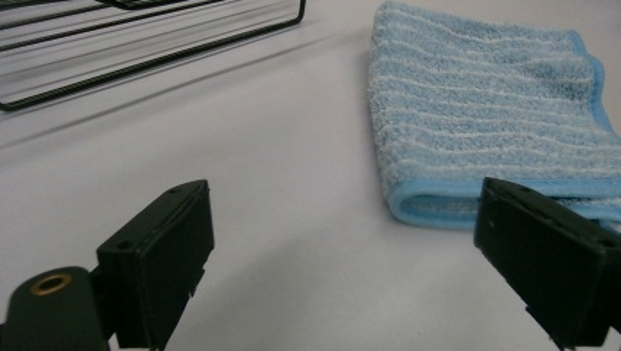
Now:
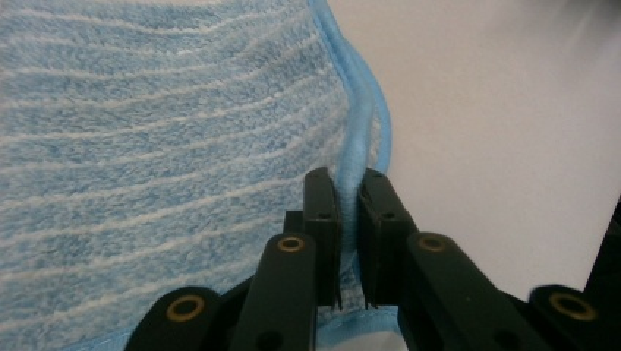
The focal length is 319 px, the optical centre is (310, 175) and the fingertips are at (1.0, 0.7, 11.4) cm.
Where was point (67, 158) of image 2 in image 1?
[413, 93]
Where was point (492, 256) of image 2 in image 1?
out of view
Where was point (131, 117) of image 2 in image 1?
[445, 81]
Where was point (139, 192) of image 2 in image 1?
[458, 121]
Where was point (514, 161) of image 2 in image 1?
out of view
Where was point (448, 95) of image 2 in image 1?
out of view
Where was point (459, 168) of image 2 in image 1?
out of view
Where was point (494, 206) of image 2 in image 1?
out of view
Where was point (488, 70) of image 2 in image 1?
out of view
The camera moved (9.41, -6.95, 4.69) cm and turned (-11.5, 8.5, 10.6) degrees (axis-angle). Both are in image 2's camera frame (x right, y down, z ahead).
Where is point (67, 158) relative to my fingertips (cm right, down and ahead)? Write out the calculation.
Same point in image 1: (413, 93)
Lens distortion: small
Without the rotation = (413, 93) rotated by (11.5, -8.5, -10.6) degrees = (346, 10)
Shift in x = 346 - 67 = 279 px
Pixels from centre = 346 - 310 = 36 px
Depth = (focal length * move right - pixels from centre * move ahead) / shift = (319 * 9.41 - 36 * 4.69) / 279 = (3001.79 - 168.84) / 279 = 2832.95 / 279 = 10.2 cm
Right of the camera = (x - centre x) * depth / focal length = (67 - 310) * 10.2 / 319 = -7.8 cm
Down from the camera = (y - centre y) * depth / focal length = (158 - 175) * 10.2 / 319 = -0.5 cm
Offset = (right, down, depth) - fingertips = (-7.8, -0.5, 10.2) - (1.0, 0.7, 11.4) = (-8.8, -1.2, -1.2) cm
Between the fingers? no
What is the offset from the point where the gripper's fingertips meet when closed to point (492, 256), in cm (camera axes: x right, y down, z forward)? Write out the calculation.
Same point in image 1: out of view, so can't triangulate
Estimated depth ≈ 15.0 cm
Right of the camera = (x - centre x) * depth / focal length = (492 - 310) * 15.0 / 319 = 8.6 cm
Down from the camera = (y - centre y) * depth / focal length = (256 - 175) * 15.0 / 319 = 3.8 cm
Offset = (right, down, depth) - fingertips = (8.6, 3.8, 15.0) - (1.0, 0.7, 11.4) = (7.6, 3.1, 3.6) cm
Between the fingers? no
